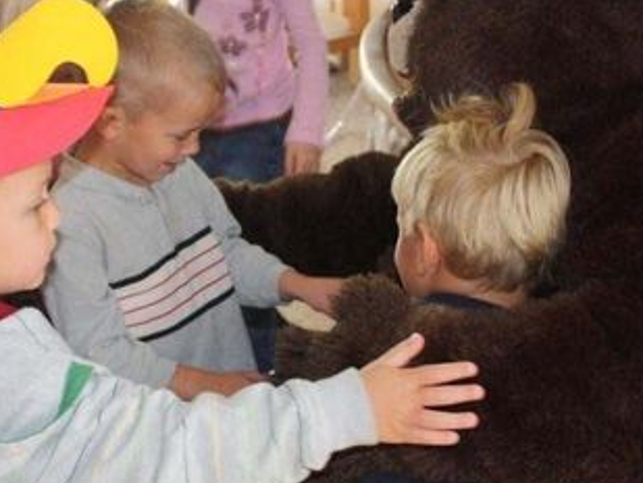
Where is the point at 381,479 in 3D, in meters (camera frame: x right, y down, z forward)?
(0.06, 0.23, 1.37)

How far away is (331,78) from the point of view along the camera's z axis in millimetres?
4780

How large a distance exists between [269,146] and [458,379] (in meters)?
1.44

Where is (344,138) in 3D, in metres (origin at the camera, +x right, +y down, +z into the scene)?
(0.07, -0.31, 4.24)

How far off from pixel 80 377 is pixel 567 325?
18.0 inches

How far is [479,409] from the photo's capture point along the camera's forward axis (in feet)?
4.32

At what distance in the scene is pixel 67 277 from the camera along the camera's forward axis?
157 centimetres

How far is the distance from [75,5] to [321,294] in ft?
2.20

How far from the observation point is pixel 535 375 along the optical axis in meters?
1.32

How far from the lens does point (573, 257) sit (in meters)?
1.40

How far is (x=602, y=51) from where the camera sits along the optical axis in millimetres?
1426

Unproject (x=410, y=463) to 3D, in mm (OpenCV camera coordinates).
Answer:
(83, 208, 1340)

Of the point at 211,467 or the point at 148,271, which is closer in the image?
the point at 211,467

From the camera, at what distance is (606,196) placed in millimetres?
1402

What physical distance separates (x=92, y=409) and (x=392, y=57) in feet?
6.34

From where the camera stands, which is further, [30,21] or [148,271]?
[148,271]

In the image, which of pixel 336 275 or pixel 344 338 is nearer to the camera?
pixel 344 338

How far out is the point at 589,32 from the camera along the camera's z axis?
4.69ft

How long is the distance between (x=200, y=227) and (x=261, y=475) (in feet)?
2.14

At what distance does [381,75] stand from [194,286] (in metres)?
1.43

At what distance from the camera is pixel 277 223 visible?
1938mm
